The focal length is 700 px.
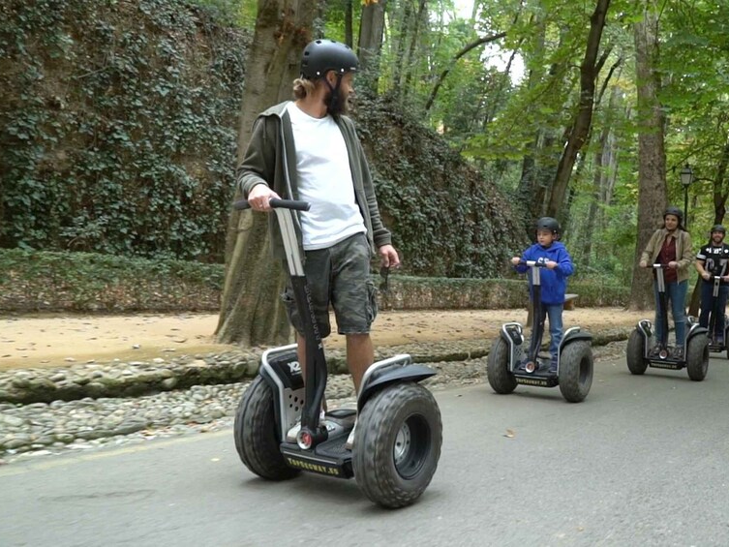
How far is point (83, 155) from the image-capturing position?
13635mm

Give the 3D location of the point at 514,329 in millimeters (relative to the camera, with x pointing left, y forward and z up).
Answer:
(-1575, 7278, -589)

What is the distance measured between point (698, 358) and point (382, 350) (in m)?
4.12

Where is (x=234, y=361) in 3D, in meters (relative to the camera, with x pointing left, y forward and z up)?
(1.31, 7.24, -0.90)

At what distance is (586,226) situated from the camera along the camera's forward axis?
120 feet

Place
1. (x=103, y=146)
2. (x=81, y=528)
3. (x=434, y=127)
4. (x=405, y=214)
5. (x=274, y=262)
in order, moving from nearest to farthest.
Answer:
(x=81, y=528) → (x=274, y=262) → (x=103, y=146) → (x=405, y=214) → (x=434, y=127)

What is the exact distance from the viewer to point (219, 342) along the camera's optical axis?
842 centimetres

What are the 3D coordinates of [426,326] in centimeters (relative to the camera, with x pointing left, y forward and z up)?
(-123, 1386, -106)

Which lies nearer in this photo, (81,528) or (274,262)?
(81,528)

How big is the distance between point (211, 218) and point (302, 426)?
12.3m

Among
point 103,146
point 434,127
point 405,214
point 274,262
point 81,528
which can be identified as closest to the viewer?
point 81,528

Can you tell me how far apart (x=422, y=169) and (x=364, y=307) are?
19.2 m

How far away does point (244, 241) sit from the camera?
8.43 meters

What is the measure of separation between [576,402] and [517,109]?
28.6ft

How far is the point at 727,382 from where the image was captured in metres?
8.85

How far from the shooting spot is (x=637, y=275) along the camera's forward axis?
21.1m

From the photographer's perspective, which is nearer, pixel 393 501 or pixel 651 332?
pixel 393 501

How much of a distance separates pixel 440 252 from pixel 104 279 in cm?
1270

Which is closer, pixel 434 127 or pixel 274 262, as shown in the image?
pixel 274 262

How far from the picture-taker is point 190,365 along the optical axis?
6861 millimetres

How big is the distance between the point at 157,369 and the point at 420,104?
2106 cm

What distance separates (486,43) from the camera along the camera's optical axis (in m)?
27.1

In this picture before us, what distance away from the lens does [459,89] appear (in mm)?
28499
